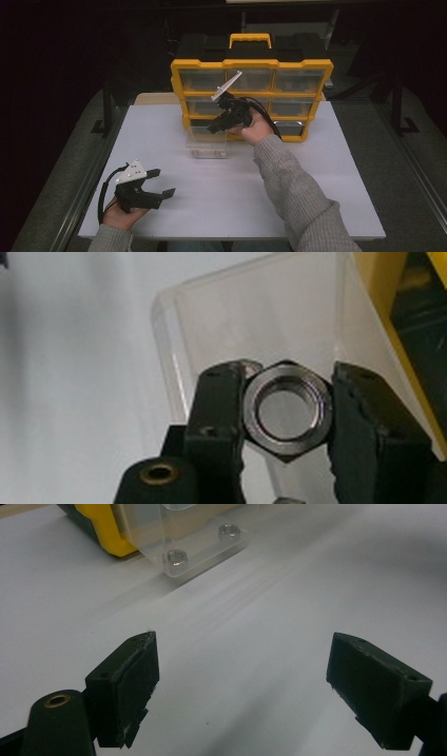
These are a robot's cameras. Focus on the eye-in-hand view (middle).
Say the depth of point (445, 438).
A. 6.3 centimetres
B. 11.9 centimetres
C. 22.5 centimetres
C
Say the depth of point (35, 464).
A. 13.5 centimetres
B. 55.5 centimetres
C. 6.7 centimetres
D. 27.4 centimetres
D
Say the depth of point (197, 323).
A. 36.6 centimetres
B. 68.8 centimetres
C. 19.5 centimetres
C
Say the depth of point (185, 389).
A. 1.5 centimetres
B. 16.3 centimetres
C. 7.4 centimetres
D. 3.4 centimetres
B
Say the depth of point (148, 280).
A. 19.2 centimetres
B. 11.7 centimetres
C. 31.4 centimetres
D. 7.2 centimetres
C
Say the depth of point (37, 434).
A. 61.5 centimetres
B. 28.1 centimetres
B
